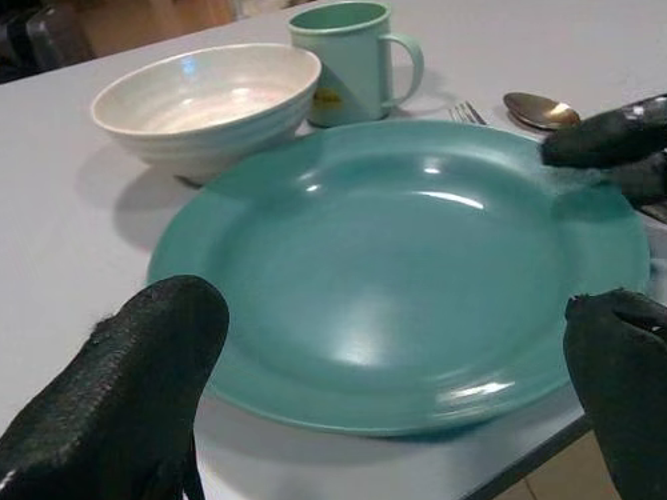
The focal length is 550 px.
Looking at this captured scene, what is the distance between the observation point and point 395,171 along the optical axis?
0.324 metres

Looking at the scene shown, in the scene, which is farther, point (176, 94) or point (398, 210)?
point (176, 94)

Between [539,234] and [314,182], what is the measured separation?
0.429 feet

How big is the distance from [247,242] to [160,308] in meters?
0.207

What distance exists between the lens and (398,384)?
21.6 centimetres

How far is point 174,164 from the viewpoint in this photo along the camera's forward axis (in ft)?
1.079

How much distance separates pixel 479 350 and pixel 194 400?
0.161 metres

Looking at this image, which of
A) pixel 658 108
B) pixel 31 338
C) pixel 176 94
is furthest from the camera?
pixel 176 94

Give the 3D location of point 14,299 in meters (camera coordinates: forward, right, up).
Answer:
(0.308, -0.179, -0.028)

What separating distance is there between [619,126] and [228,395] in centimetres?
20.3

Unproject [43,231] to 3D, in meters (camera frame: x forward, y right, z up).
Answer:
(0.359, -0.189, 0.012)

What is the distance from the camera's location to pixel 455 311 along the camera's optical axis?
244mm

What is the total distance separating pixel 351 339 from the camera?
0.239 metres

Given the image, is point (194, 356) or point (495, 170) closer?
point (194, 356)

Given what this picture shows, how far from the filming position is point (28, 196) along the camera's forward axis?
0.398 metres

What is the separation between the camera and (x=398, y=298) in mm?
255

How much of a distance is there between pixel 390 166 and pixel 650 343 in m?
0.261

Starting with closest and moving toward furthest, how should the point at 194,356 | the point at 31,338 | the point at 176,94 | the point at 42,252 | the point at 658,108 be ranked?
the point at 194,356, the point at 658,108, the point at 31,338, the point at 42,252, the point at 176,94

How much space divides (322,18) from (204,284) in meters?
0.365

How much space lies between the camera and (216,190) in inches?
11.94

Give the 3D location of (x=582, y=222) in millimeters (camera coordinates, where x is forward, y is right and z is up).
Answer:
(257, 120, 13)

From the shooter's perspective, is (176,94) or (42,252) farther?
(176,94)

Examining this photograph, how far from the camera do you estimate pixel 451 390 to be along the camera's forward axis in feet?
0.680
